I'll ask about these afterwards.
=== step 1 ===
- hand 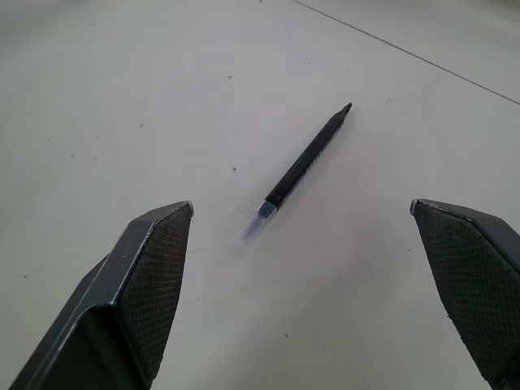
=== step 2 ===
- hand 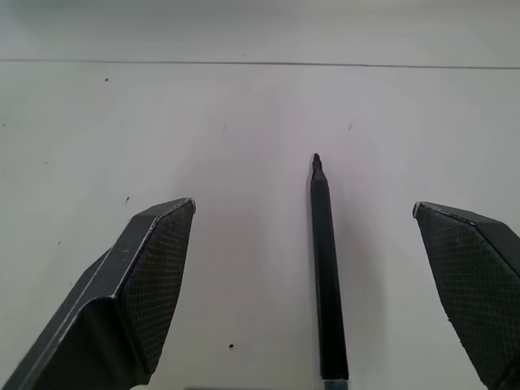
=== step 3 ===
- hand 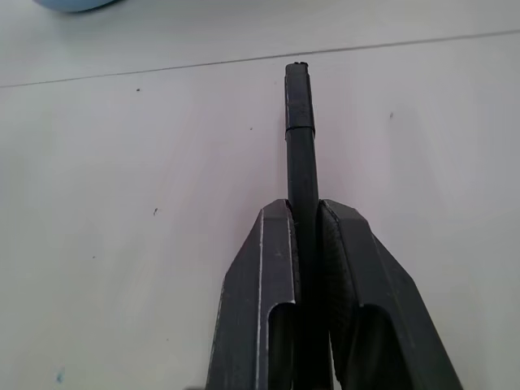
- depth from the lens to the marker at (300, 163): 97 millimetres
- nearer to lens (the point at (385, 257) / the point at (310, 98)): The point at (385, 257)
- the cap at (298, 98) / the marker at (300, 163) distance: 25 millimetres
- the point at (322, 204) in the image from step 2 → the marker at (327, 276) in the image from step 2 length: 36 millimetres
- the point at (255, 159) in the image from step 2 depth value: 183 millimetres
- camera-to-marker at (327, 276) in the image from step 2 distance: 138 millimetres
